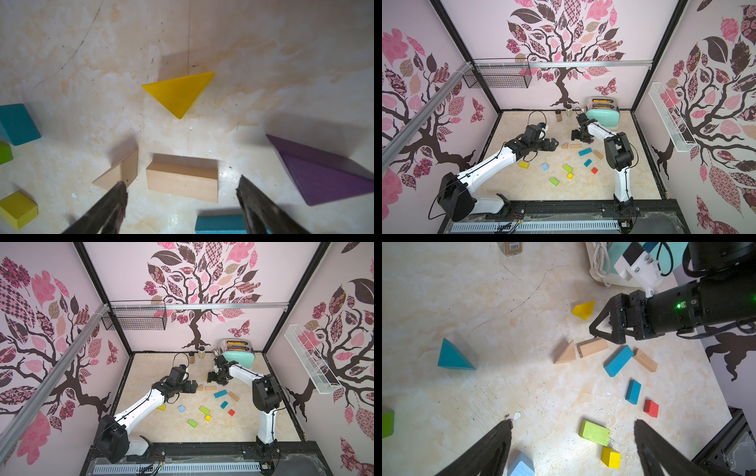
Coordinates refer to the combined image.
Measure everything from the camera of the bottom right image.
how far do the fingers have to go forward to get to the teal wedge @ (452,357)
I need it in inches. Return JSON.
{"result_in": 4.2}
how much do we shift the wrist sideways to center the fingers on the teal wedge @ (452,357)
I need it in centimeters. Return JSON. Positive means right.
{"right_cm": -17.3}
